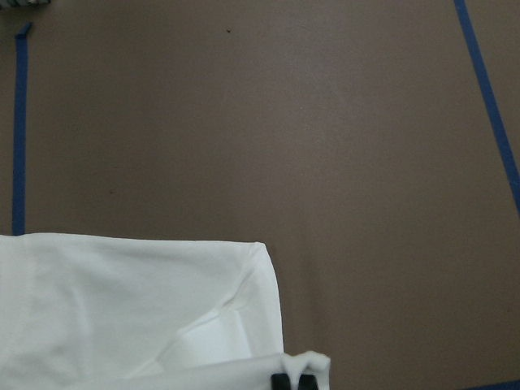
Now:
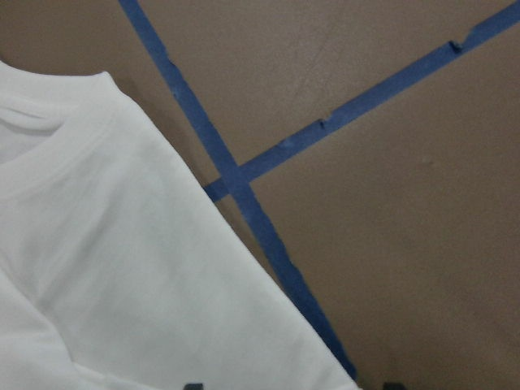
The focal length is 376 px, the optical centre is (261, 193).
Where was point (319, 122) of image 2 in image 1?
out of view
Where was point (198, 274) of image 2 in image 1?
out of view
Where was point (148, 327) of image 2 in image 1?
out of view
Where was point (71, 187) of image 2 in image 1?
out of view
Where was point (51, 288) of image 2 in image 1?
out of view
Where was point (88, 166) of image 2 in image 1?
out of view
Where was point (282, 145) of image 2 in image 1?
out of view
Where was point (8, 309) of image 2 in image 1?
out of view
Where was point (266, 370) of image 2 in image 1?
out of view
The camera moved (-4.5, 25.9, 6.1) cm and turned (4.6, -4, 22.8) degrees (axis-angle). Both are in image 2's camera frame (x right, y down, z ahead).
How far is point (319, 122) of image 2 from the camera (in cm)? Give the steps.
In image 1: out of view, so can't triangulate
Depth by eye ≈ 18.4 cm
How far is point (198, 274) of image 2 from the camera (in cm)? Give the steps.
In image 1: out of view, so can't triangulate
Depth by eye ≈ 16.8 cm
